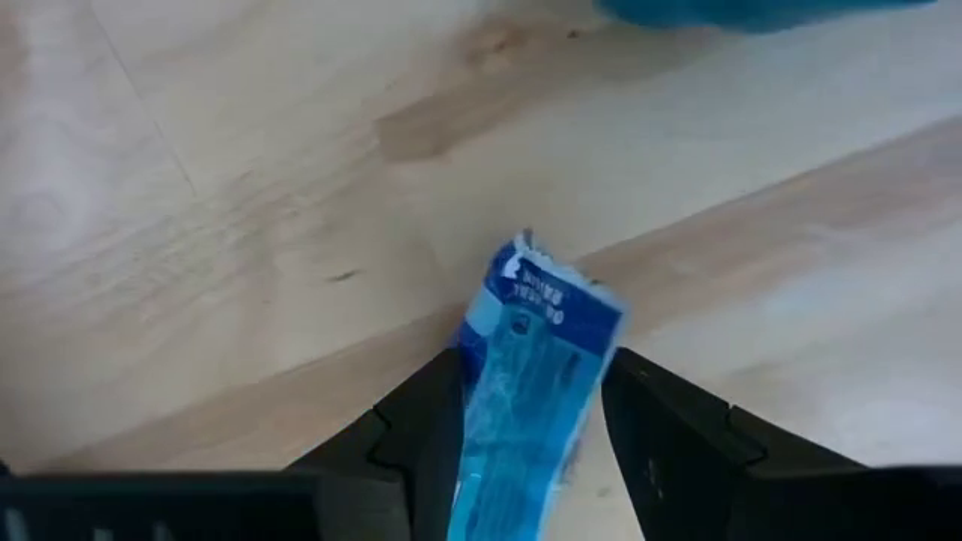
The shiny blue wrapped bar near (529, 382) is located 0.01 m from the end effector's fingertips.
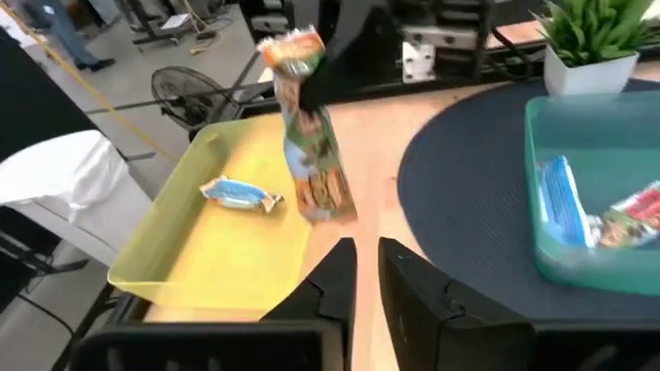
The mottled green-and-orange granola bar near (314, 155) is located 0.11 m from the end effector's fingertips.
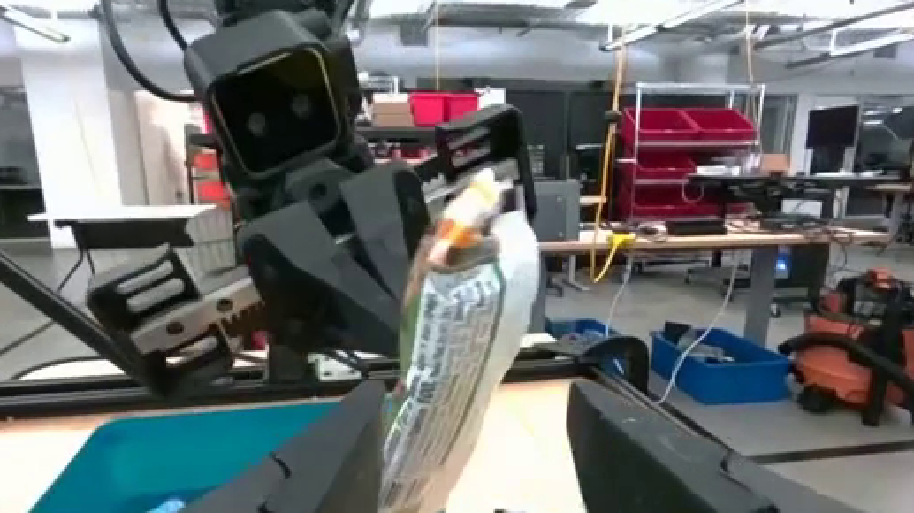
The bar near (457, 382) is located 0.03 m from the end effector's fingertips.
